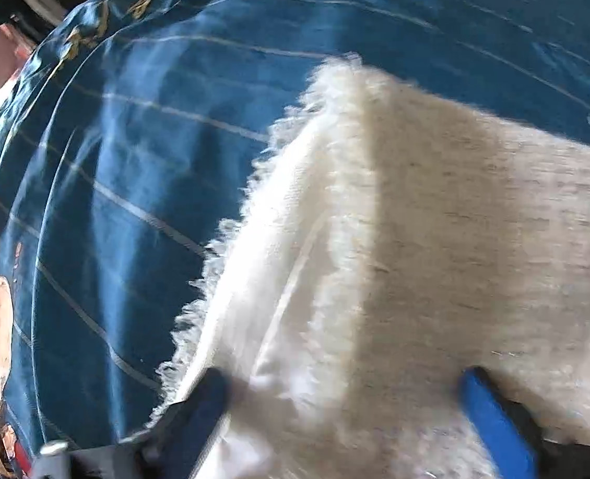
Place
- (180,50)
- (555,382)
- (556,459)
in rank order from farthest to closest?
(180,50) > (555,382) > (556,459)

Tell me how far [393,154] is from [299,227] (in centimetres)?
4.9

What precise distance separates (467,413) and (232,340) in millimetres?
90

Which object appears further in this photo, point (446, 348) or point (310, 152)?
point (310, 152)

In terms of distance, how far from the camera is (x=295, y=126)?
148 millimetres

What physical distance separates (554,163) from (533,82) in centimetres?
6.3

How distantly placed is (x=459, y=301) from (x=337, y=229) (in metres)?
0.05

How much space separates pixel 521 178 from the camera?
11.6 centimetres

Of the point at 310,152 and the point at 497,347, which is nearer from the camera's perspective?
the point at 497,347

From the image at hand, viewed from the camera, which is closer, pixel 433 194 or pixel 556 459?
pixel 556 459

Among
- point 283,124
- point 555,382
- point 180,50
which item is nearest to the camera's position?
point 555,382

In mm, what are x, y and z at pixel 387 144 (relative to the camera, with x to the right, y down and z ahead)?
(37, -41, 126)

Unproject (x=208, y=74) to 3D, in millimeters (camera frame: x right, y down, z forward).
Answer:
(-58, -105, 179)

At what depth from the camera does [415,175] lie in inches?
4.80

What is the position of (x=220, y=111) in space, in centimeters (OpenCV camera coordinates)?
(-4.3, -7.1, 16.5)

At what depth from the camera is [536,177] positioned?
0.11 m

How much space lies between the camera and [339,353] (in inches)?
4.10

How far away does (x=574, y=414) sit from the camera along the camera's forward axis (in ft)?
0.25

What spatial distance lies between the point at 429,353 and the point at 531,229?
6.9cm

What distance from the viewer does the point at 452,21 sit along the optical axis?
0.519 ft

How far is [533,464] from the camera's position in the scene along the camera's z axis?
0.147 ft

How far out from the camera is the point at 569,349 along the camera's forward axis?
88 millimetres

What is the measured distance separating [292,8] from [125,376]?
24.5 centimetres
